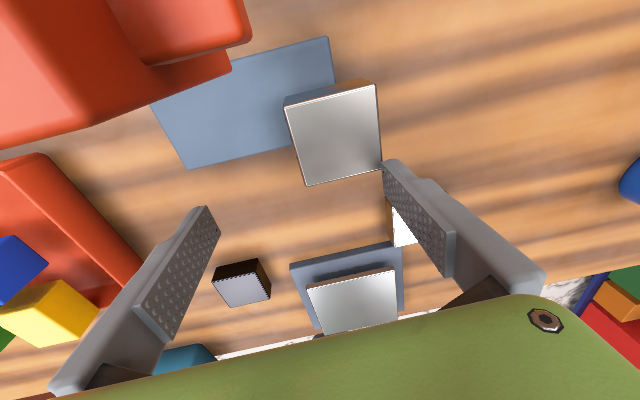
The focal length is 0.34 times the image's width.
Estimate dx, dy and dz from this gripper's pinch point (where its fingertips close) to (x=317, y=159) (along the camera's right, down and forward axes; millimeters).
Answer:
(12, -23, -7)

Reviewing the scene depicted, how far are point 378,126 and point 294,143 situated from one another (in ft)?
0.155

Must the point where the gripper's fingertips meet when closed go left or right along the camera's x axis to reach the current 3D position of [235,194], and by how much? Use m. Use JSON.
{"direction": "left", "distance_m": 0.066}

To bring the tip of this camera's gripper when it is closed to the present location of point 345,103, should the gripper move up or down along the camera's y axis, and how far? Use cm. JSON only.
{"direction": "up", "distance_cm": 4.9}

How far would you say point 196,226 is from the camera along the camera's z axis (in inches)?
4.97

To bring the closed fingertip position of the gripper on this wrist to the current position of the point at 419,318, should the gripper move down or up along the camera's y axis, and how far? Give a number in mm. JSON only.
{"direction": "down", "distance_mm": 23}

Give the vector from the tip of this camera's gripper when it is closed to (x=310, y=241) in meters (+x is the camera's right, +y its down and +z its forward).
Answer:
(0.003, 0.046, 0.120)

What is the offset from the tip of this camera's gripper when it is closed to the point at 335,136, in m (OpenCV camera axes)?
(0.022, -0.035, -0.013)

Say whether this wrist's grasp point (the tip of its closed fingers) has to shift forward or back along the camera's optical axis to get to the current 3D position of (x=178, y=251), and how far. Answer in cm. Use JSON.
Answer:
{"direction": "back", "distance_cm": 3.8}

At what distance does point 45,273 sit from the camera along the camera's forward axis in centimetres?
25.1

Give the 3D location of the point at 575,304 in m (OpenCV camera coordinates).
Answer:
(2.225, 0.910, 2.086)

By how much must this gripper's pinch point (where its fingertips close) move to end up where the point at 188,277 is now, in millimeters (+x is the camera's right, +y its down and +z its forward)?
(-46, 36, -37)

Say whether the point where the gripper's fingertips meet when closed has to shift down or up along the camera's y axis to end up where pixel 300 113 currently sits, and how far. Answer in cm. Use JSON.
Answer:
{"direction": "up", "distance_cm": 4.5}

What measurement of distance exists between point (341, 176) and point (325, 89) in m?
0.050

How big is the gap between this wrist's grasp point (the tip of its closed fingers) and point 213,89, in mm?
87

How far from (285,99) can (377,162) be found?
6.5 centimetres

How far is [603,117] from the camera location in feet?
0.717

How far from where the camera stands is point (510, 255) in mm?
65

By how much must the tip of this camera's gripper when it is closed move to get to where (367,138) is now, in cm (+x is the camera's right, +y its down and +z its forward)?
(4.1, -3.4, -1.0)

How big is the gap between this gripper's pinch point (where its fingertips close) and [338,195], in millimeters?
97
